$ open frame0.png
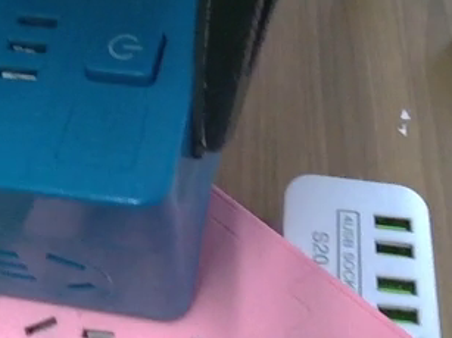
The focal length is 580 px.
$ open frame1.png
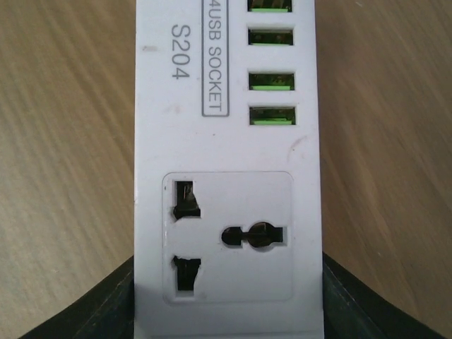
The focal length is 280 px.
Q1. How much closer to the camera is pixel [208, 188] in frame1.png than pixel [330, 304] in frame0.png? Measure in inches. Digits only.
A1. 2.6

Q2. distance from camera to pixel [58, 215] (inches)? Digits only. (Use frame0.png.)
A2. 3.7

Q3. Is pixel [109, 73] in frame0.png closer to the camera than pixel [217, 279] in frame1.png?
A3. No

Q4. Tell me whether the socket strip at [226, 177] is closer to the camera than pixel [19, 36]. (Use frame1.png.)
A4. Yes

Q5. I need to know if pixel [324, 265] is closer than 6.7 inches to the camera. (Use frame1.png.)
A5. Yes

